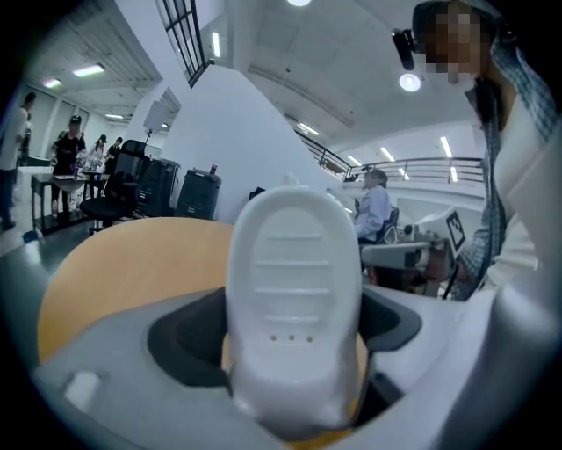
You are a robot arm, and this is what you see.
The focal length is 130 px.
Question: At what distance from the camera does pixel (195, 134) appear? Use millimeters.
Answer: roughly 1665 mm

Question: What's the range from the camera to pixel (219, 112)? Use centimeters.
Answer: roughly 169.7 cm

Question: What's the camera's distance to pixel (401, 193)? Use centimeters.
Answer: roughly 214.9 cm

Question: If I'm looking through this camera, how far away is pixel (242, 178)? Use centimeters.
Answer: roughly 215.5 cm

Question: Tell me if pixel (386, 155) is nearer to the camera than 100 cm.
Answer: no

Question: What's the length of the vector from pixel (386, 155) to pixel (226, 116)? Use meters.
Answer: roughly 4.806 m

